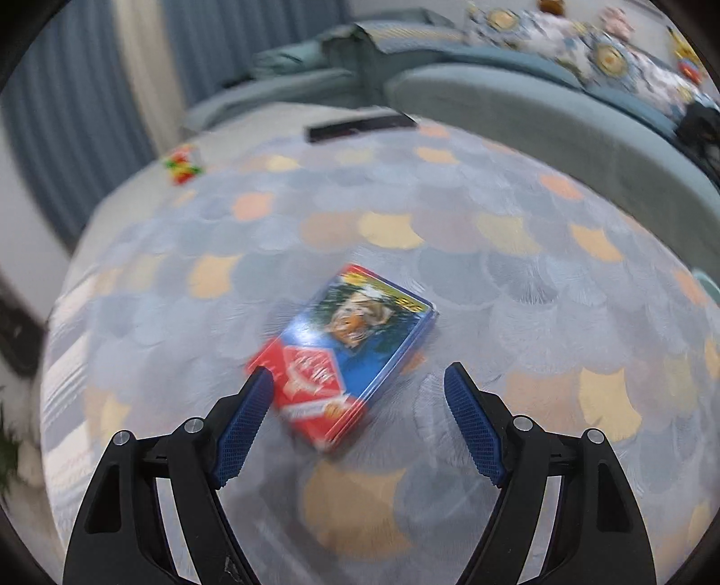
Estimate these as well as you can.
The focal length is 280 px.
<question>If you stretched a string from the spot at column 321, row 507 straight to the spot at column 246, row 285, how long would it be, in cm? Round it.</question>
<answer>~15 cm</answer>
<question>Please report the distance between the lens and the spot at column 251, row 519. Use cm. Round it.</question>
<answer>~9 cm</answer>
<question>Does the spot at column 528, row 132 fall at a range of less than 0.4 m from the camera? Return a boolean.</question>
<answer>False</answer>
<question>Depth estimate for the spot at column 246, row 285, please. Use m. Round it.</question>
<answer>~0.19 m</answer>
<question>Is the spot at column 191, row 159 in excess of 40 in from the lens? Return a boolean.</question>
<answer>False</answer>
